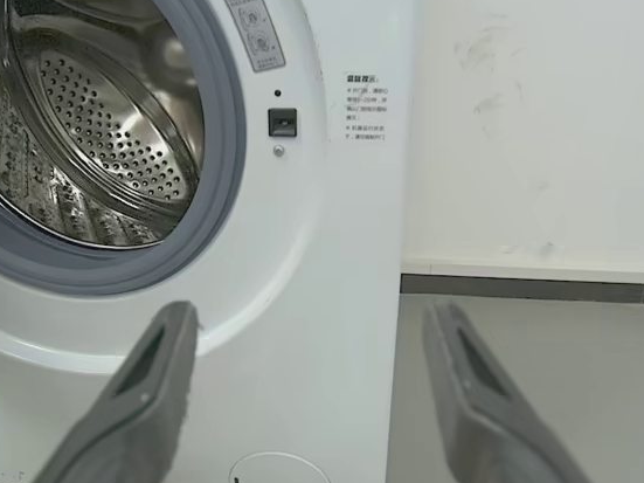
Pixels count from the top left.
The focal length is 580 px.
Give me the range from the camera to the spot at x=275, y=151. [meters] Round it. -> 0.47m
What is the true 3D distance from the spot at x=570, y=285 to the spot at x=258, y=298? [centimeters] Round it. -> 80cm
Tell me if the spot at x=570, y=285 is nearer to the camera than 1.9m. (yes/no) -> Yes
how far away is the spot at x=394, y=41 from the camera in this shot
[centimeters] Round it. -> 41cm
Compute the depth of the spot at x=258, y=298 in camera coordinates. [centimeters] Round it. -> 53cm
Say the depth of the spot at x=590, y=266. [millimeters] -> 1107mm
